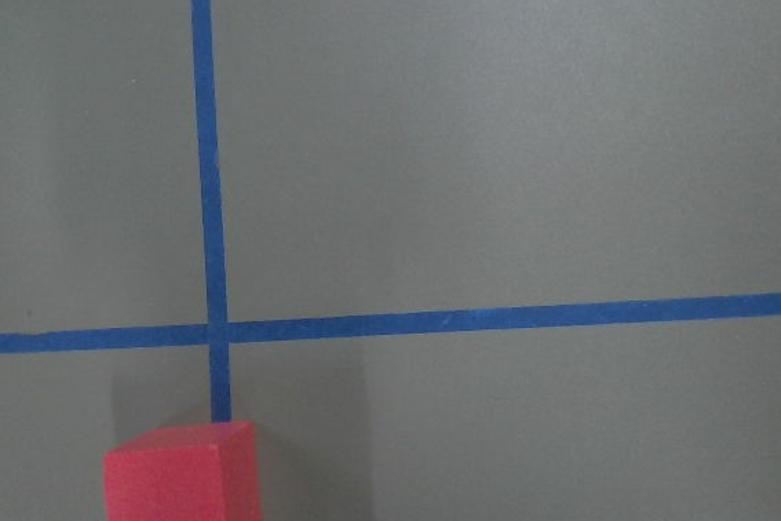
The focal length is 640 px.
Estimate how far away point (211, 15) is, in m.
0.321
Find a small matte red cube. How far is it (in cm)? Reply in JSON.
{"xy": [182, 501], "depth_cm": 25.4}
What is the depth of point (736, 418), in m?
0.281
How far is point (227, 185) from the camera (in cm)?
31.4
